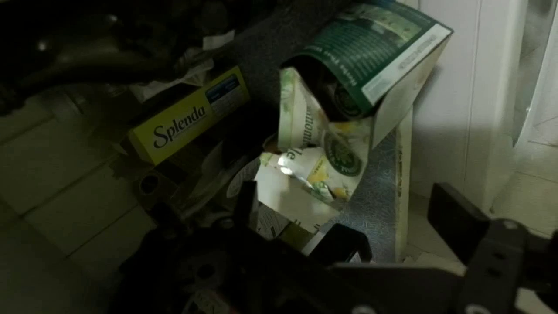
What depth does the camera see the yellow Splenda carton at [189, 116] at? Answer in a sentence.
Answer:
The depth of the yellow Splenda carton at [189, 116] is 14.1 in.
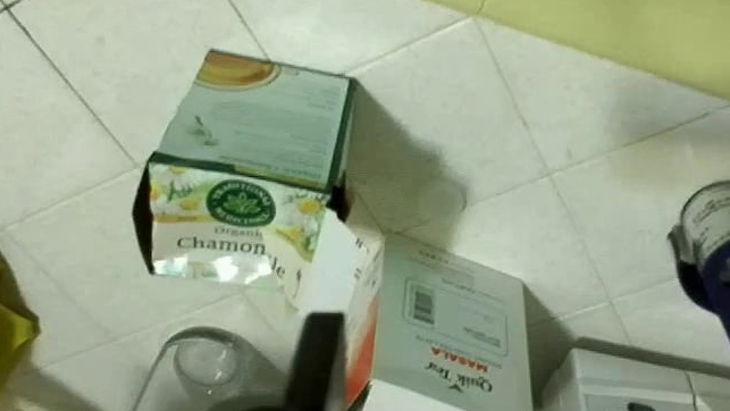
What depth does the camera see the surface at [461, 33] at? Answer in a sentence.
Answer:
The depth of the surface at [461, 33] is 17.1 in.
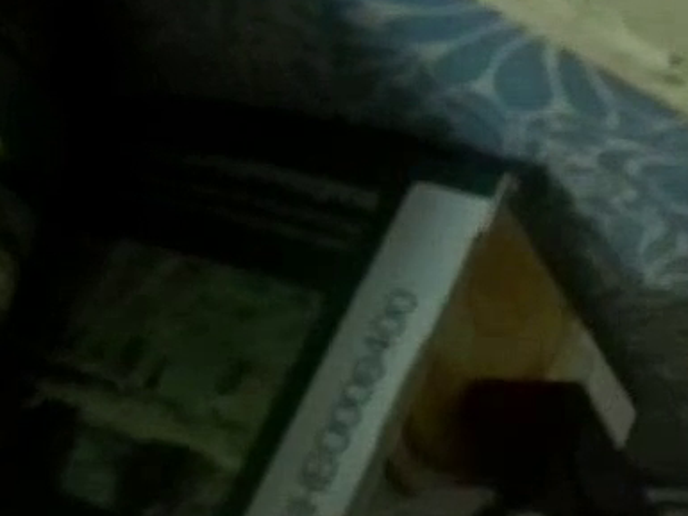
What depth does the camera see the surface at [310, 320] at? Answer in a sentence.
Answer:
The depth of the surface at [310, 320] is 6.1 in.
